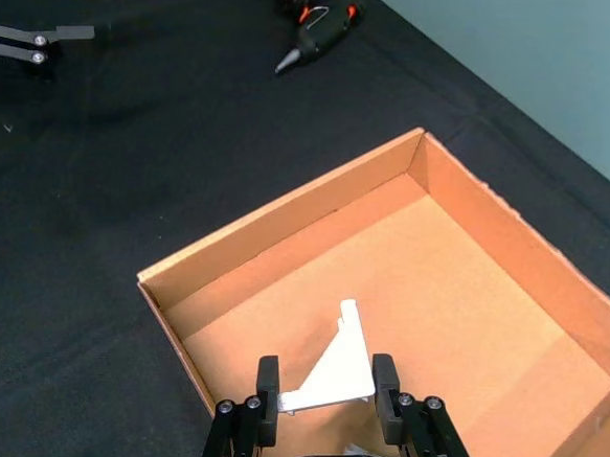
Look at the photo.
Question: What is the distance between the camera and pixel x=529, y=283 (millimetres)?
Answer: 258mm

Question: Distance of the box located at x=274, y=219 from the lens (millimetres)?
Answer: 240mm

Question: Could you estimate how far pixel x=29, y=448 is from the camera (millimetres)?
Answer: 192mm

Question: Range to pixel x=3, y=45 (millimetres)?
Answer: 202mm

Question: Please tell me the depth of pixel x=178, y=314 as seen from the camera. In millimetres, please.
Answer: 233mm

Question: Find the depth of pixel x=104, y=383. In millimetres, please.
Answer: 211mm

